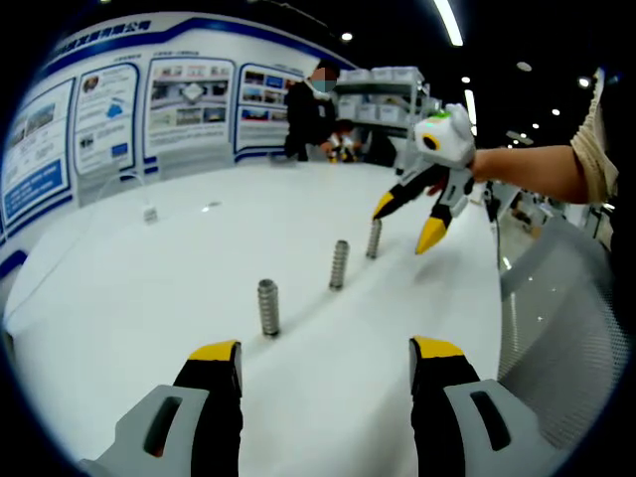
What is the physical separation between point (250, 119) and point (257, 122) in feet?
0.338

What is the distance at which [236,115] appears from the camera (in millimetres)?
1832

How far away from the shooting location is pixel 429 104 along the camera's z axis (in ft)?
7.787

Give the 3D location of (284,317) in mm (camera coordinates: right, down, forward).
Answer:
(-35, 72, 193)

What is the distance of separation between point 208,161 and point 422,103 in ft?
9.540

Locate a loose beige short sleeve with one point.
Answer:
(599, 123)

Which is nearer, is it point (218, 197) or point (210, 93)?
point (218, 197)

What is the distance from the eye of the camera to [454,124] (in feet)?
0.625

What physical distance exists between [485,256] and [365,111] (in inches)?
106.78

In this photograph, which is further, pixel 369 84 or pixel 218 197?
pixel 369 84

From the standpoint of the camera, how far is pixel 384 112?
7.303ft

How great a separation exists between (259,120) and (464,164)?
2445 millimetres

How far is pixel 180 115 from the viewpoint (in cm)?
138.3

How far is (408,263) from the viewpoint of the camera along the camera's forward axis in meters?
0.299

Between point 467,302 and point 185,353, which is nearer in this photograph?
point 185,353

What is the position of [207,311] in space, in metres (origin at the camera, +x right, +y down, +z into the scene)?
(-0.115, 0.069, 0.183)

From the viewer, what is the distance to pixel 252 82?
176.5cm

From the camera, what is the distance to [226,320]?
0.585ft
